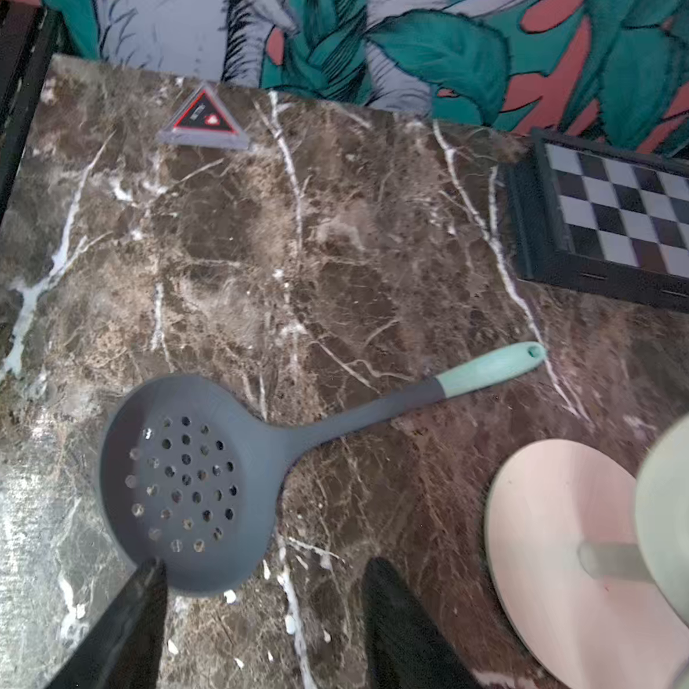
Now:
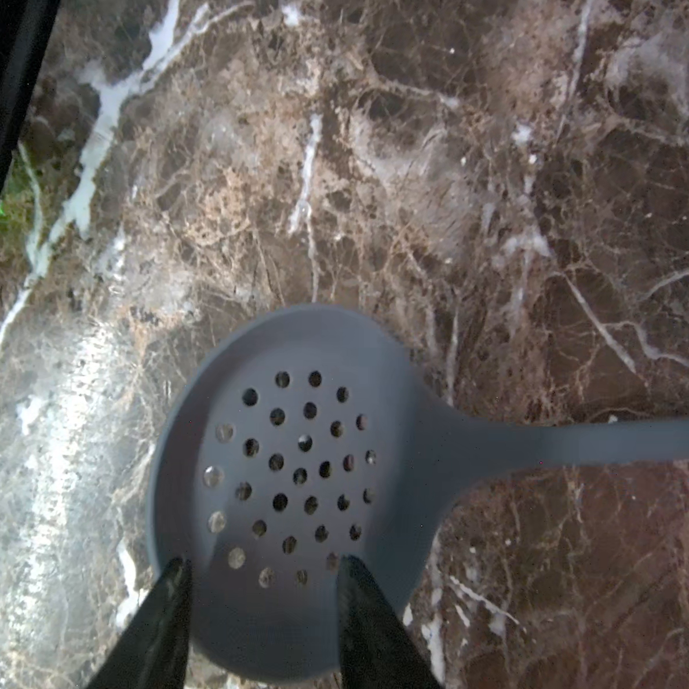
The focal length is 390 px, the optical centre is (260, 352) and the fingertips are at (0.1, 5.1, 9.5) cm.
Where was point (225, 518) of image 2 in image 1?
[143, 509]
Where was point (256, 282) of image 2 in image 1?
[135, 382]
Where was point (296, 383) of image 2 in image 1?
[174, 424]
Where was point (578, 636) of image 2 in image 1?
[377, 556]
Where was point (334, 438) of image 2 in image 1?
[204, 456]
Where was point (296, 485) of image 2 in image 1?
[186, 486]
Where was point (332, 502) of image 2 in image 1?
[210, 495]
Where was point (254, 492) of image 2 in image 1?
[162, 493]
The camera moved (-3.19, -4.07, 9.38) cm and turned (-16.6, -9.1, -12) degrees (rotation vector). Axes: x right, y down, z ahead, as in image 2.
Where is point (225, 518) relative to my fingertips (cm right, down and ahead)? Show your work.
In image 1: (143, 509)
Lens distortion: small
With the camera's turn undone = (143, 509) rotated by (16.6, 9.1, 12) degrees = (197, 367)
Shift in y = 367 − 518 = -151 px
Pixels from centre = 367 − 352 = 15 px
Depth = (focal length × move down − pixels from centre × move ahead) ÷ shift = (390 × (-4.07) − 15 × 9.38) ÷ (-151) = (-1587.3 − 140.7) ÷ (-151) = -1728 ÷ (-151) = 11.4 cm
Right of the camera ≈ -1.0 cm
Down from the camera ≈ 4.6 cm
From the fingertips = (right, down, depth) − fingertips = (-1.0, 4.6, 11.4) − (0.1, 5.1, 9.5) = (-1.1, -0.5, 1.9) cm
Is that point where the fingertips would close? no
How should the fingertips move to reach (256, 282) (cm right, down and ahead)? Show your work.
In image 1: (135, 382)
Lens distortion: small
With the camera's turn undone = (135, 382) rotated by (16.6, 9.1, 12) degrees = (206, 249)
Shift in x = 206 − 256 = -50 px
Pixels from centre = 206 − 260 = -54 px
Depth = (focal length × move right − pixels from centre × move ahead) ÷ shift = (390 × (-3.19) − (-54) × 9.38) ÷ (-50) = (-1244.1 − (-506.52)) ÷ (-50) = -737.58 ÷ (-50) = 14.8 cm
Right of the camera = (x − centre x) × depth ÷ focal length = (256 − 260) × 14.8 ÷ 390 = -0.2 cm
Down from the camera = (y − centre y) × depth ÷ focal length = (282 − 352) × 14.8 ÷ 390 = -2.7 cm
From the fingertips = (right, down, depth) − fingertips = (-0.2, -2.7, 14.8) − (0.1, 5.1, 9.5) = (-0.3, -7.8, 5.3) cm
Is that point where the fingertips would close? no
